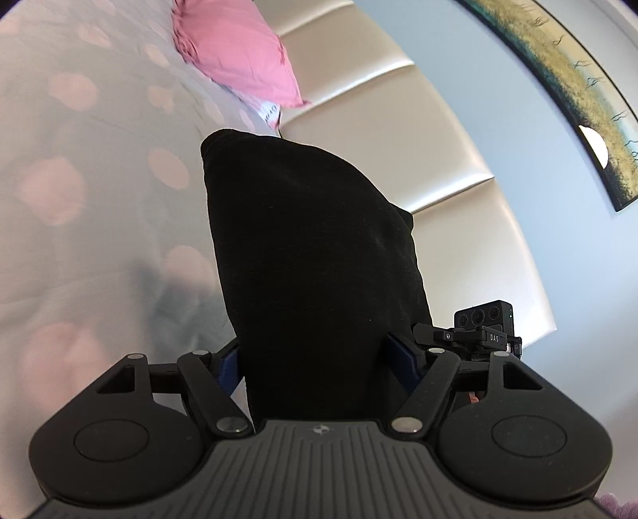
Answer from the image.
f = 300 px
closer to camera: the bunched black garment at <311, 260> or the headboard at <398, 119>?
[A] the headboard
[B] the bunched black garment
Answer:
[B] the bunched black garment
Estimate how far from the lens the spotted bed at <79, 179> is.
[A] 16 in
[B] 7 in
[C] 11 in
Answer:
[B] 7 in
Under 6 in from the camera, the spot at pixel <352, 395>?
[A] Yes
[B] No
Answer:
[A] Yes
